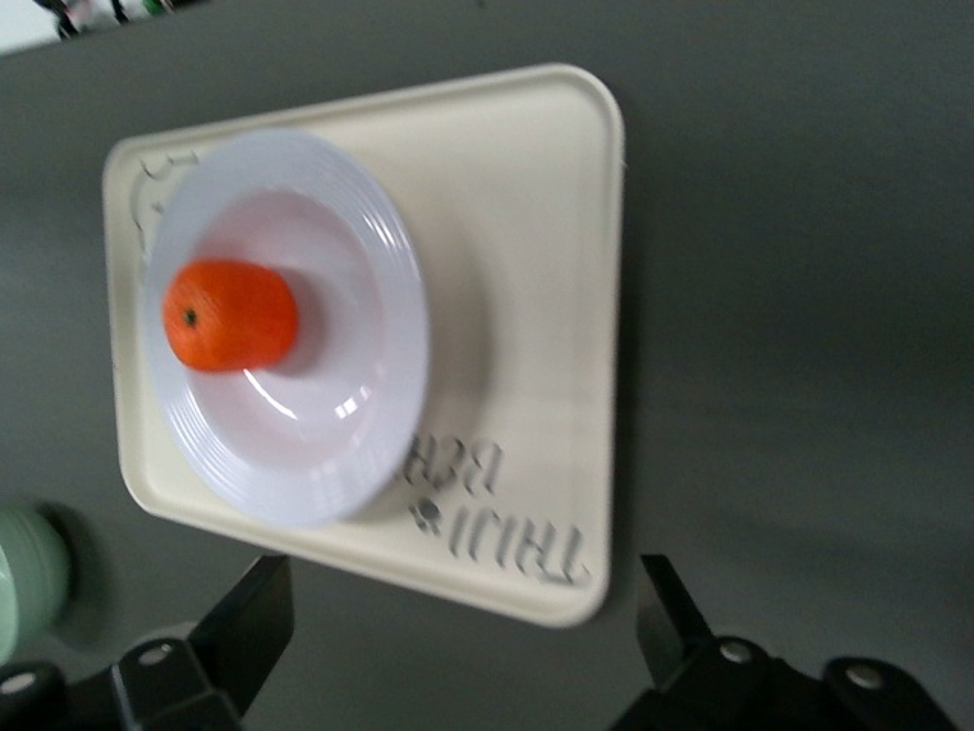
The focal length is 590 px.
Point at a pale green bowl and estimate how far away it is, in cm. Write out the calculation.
Pixel: (35, 562)
Opposite edges: (35, 512), (35, 637)
Span in pixels = 637 - 512 = 125 px
True span ≈ 10.1 cm
Depth = focal length * true span / span in pixels = 590 * 10.1 / 125 = 47.7 cm
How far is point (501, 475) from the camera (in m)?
0.312
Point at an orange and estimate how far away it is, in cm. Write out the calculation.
Pixel: (229, 311)
Opposite edges: (162, 315), (297, 315)
Span in pixels = 297 - 162 = 135 px
True span ≈ 7.4 cm
Depth = focal length * true span / span in pixels = 590 * 7.4 / 135 = 32.3 cm
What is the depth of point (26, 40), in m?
0.480
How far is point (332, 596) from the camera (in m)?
0.378
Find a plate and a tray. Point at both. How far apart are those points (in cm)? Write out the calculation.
Plate: pixel (299, 440), depth ≈ 37.6 cm
Tray: pixel (498, 166), depth ≈ 29.5 cm
Difference across the image ≈ 19.5 cm
Depth difference = 37.6 - 29.5 = 8.1 cm
Total distance = sqrt(difference across the image^2 + depth difference^2) = sqrt(19.5^2 + 8.1^2) = 21.1 cm
